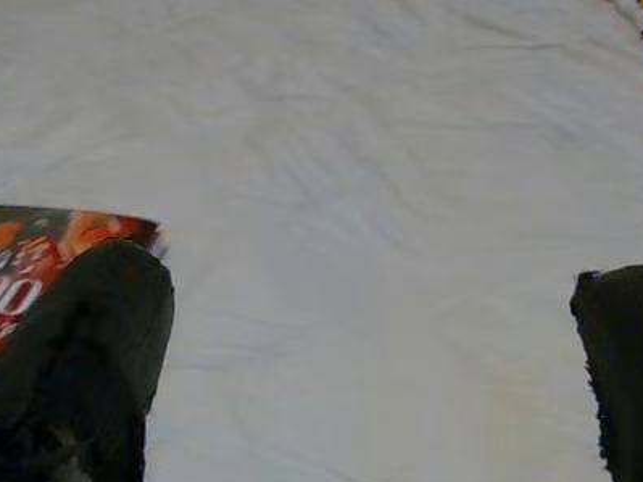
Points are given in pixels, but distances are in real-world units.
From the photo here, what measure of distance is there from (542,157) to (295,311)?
0.222 m

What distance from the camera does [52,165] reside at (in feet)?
1.482

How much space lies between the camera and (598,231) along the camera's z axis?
0.389 m

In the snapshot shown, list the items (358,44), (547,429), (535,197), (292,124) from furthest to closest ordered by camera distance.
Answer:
1. (358,44)
2. (292,124)
3. (535,197)
4. (547,429)

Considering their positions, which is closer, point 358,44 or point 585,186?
point 585,186

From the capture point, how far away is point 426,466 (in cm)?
27.6

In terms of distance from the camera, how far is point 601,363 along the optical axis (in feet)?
0.310

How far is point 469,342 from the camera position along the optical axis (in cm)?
32.7

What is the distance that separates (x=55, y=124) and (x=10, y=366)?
472 millimetres

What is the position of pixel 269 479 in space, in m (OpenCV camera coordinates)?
(-0.022, 0.099, 0.273)

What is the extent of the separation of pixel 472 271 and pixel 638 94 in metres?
0.263

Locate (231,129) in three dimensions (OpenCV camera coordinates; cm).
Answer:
(-6.8, -8.3, 48.8)

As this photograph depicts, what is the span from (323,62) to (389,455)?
0.389 m

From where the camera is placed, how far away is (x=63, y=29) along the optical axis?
2.109 ft

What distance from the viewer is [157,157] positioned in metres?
0.459

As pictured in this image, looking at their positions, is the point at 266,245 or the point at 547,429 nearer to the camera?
the point at 547,429

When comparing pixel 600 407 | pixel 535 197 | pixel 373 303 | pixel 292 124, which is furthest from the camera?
pixel 292 124

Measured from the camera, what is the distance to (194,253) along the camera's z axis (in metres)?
0.379

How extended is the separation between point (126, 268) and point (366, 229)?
1.005ft

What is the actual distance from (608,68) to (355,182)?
0.906 feet

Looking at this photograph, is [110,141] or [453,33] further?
[453,33]

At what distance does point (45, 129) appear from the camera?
1.605ft

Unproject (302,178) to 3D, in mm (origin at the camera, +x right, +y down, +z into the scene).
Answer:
(-14, -42, 439)
